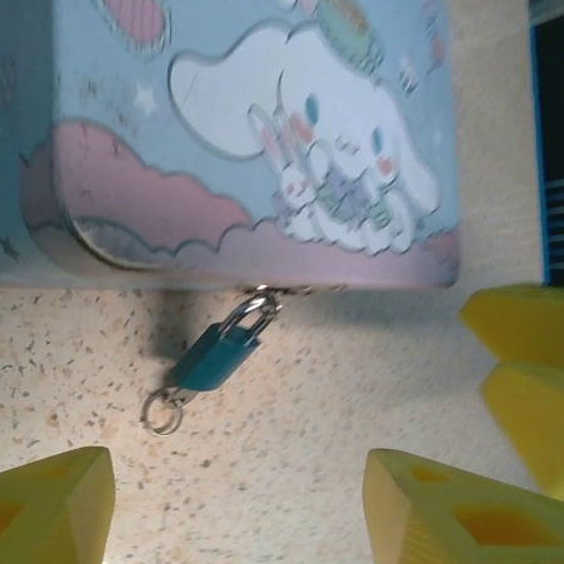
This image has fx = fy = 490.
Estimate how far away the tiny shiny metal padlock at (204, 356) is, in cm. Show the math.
True size ≈ 1.6 cm
Edges: (193, 345), (226, 377)
Apparent size = √((226 - 193)² + (377 - 345)²) = 46 px
Depth = focal length × true size / apparent size = 490 × 1.6 / 46 = 17.0 cm
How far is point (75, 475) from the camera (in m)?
0.077
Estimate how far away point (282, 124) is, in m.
0.120
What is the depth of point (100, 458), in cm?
8.6
